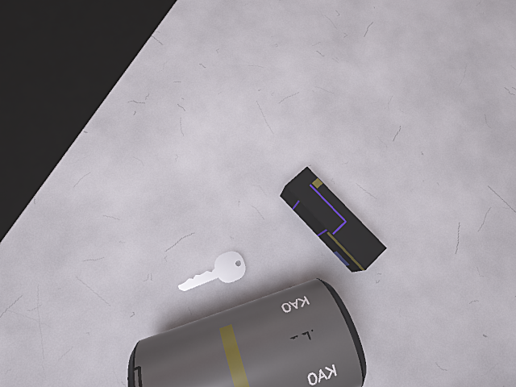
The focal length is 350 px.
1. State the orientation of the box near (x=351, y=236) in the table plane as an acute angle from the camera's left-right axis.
roughly 47 degrees
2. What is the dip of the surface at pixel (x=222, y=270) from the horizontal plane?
roughly 0 degrees
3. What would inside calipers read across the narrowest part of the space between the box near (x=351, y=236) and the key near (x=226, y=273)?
roughly 5.3 centimetres
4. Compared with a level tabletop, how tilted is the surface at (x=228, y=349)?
roughly 27 degrees
